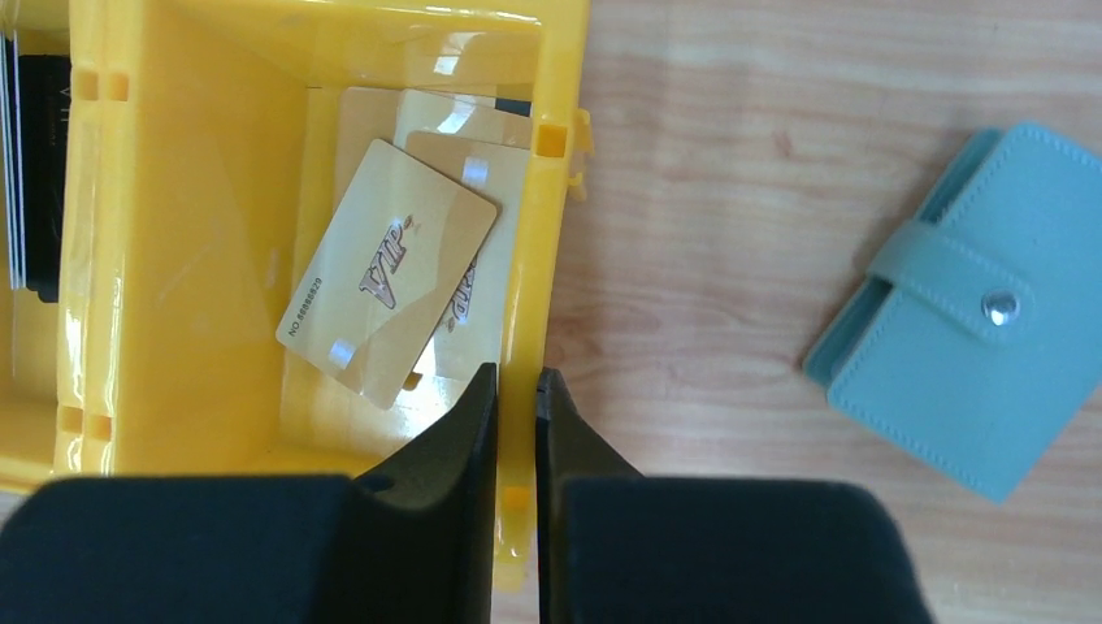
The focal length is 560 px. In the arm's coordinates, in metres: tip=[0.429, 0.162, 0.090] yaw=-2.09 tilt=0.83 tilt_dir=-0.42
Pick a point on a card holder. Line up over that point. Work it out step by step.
Card holder: pixel (968, 306)
Spot straight below the gripper: (549, 353)
Gap right in the picture ≈ 0.132 m
Gap up in the picture ≈ 0.020 m
Picture right, in the arm's axes = (cos(yaw), sin(yaw)) = (cos(-2.09), sin(-2.09)) = (-0.496, -0.868)
Picture up, in the arm's axes = (-sin(yaw), cos(yaw)) = (0.868, -0.496)
Move = gap right · picture right + gap up · picture up = 0.132 · (-0.496, -0.868) + 0.020 · (0.868, -0.496) = (-0.048, -0.124) m
Target = tip + move = (0.429, 0.162) + (-0.048, -0.124) = (0.381, 0.038) m
Length of the move = √((-0.048)² + (-0.124)²) = 0.133 m
Lined up before the move (within 0.02 m)? 0.133 ≥ 0.02, so no
